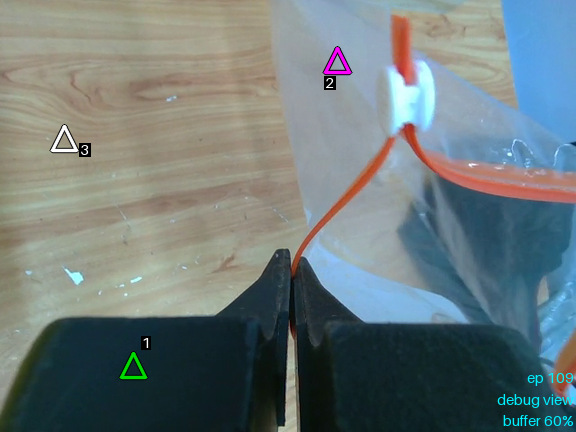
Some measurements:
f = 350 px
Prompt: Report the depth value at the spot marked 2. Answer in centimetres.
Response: about 37.4 cm

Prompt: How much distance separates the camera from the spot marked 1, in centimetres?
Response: about 3.2 cm

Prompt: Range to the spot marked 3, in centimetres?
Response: about 25.6 cm

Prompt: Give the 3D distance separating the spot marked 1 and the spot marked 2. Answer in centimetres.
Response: about 39.3 cm

